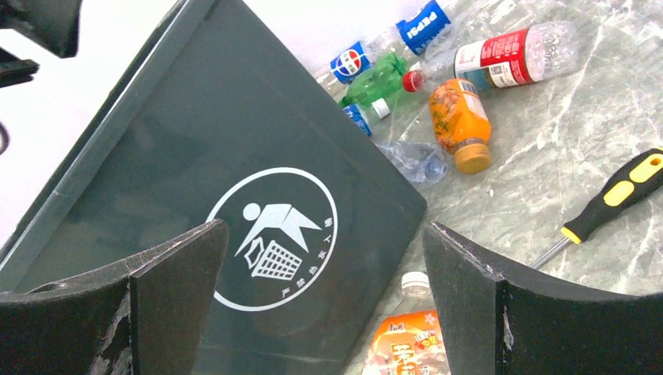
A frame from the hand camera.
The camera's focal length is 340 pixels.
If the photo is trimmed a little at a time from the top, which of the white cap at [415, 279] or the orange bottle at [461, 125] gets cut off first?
The orange bottle
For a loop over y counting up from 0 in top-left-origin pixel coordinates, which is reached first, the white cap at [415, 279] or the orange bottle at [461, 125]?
The orange bottle
